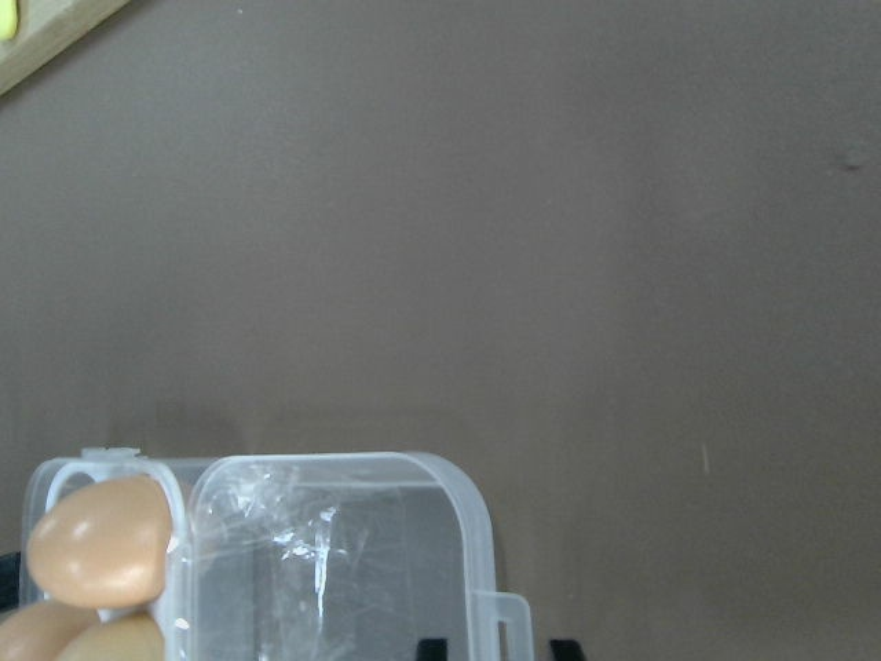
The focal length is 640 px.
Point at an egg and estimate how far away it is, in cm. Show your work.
Location: (97, 550)
Endpoints: (28, 558), (169, 535)
Size in the image = √((169 - 28)² + (558 - 535)²) = 143 px
True size ≈ 4.5 cm
Distance from the camera = focal length · true size / size in the image = 640 · 4.5 / 143 = 20.1 cm
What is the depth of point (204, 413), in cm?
26.4
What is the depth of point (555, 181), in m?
0.18
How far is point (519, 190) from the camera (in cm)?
19.1
